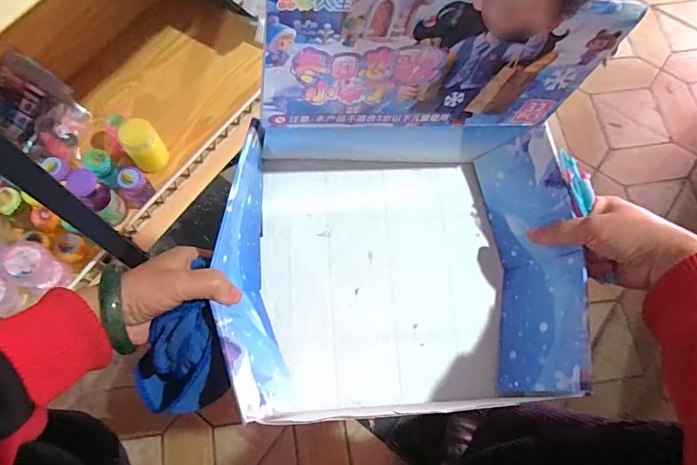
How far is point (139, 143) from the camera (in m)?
0.65
